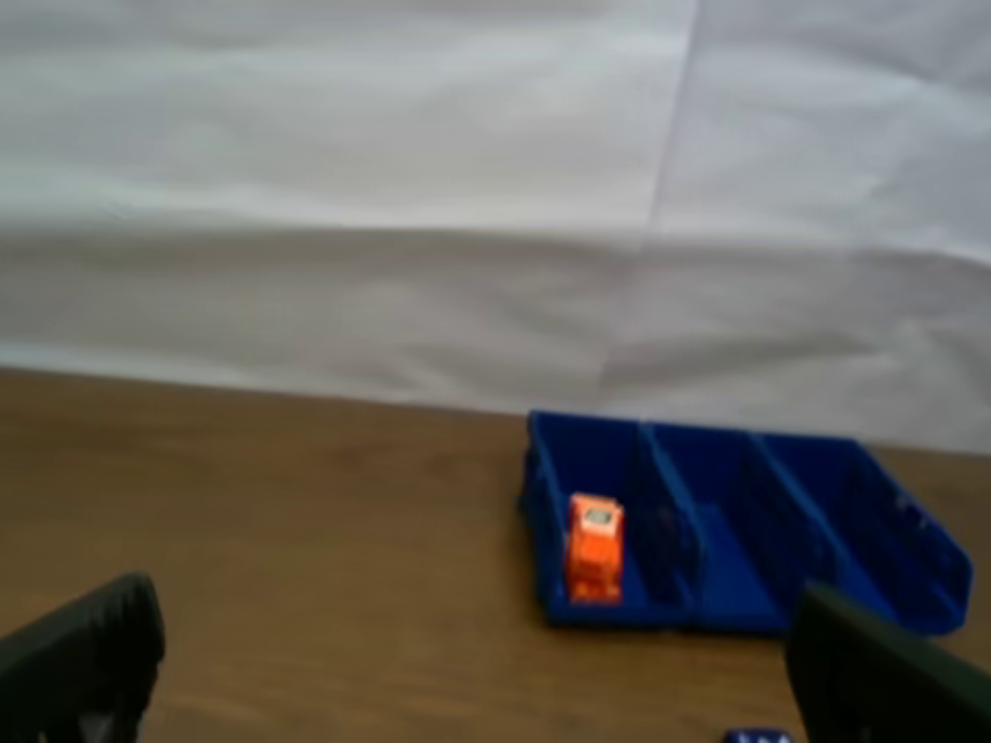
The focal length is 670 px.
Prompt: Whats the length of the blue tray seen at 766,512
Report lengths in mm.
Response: 311 mm

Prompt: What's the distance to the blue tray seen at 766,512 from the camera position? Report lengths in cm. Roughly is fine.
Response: 54 cm

